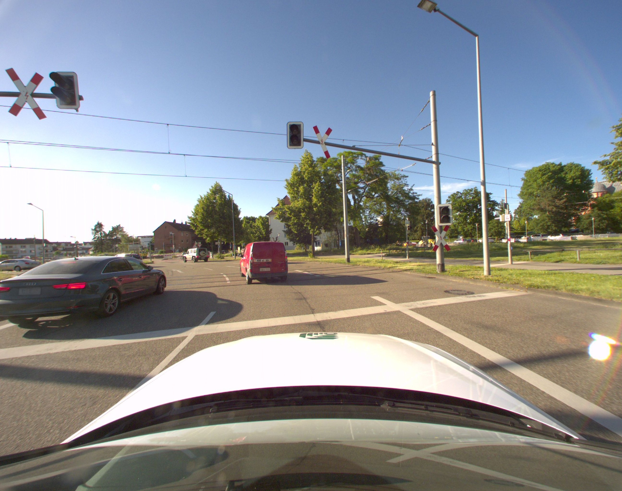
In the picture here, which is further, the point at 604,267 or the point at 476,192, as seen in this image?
the point at 476,192

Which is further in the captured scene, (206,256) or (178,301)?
(206,256)

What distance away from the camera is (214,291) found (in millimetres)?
8296

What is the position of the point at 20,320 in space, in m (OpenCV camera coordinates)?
(-5.30, 1.35, 4.17)

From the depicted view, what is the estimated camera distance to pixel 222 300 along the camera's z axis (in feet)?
22.1

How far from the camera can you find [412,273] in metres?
11.3

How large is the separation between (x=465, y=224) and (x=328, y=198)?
63.9m

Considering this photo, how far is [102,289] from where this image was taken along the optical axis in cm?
519

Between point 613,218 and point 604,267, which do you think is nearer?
point 604,267

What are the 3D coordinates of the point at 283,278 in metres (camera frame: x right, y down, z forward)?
(-1.41, 1.53, 10.33)

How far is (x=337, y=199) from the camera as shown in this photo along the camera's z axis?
23.9m

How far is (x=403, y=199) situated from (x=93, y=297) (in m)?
36.2

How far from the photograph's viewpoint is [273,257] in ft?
31.1

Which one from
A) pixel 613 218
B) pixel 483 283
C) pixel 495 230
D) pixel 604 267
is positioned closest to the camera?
pixel 483 283

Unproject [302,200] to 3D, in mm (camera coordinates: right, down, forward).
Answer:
(-1197, -4113, 22242)

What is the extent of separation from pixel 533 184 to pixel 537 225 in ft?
73.1

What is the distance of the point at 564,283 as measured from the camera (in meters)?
6.87

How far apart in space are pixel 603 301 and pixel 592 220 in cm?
8496

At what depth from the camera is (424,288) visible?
7.63m

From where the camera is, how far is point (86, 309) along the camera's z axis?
479 centimetres

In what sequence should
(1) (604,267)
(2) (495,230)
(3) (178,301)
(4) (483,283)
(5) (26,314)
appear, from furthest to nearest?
(2) (495,230), (1) (604,267), (4) (483,283), (3) (178,301), (5) (26,314)

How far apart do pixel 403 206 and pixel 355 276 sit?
92.9 ft

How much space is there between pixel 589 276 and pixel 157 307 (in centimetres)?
1349
